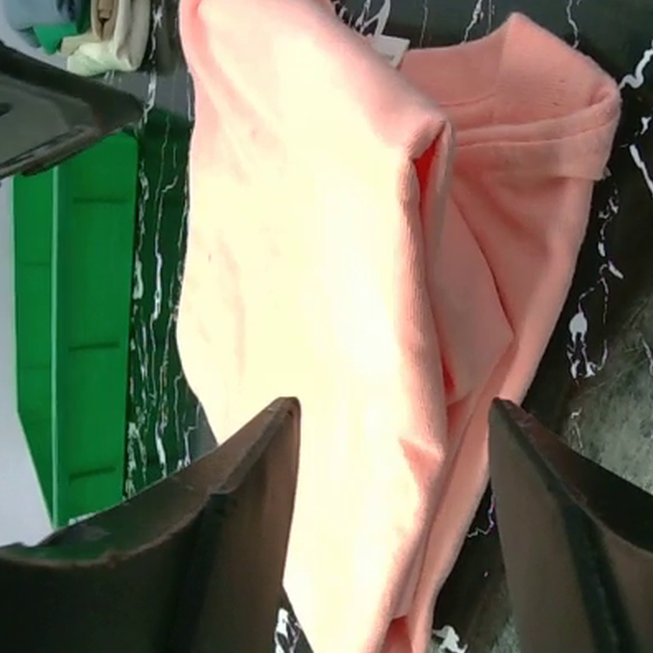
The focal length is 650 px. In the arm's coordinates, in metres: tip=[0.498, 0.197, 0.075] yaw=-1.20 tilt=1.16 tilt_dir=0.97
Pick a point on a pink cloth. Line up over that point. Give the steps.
Pink cloth: pixel (387, 220)
Spot straight below the gripper: (566, 391)
Gap right in the image ≈ -0.009 m
Gap up in the image ≈ 0.045 m
Image right, in the arm's axes = (cos(yaw), sin(yaw)) = (cos(-1.20), sin(-1.20)) = (0.362, -0.932)
Image up, in the arm's axes = (-sin(yaw), cos(yaw)) = (0.932, 0.362)
Move = gap right · image right + gap up · image up = -0.009 · (0.362, -0.932) + 0.045 · (0.932, 0.362) = (0.039, 0.025) m
Goal = tip + move = (0.498, 0.197) + (0.039, 0.025) = (0.537, 0.222) m
Distance to move = √(0.039² + 0.025²) = 0.046 m
Lined up already (within 0.02 m)? 0.046 ≥ 0.02, so no
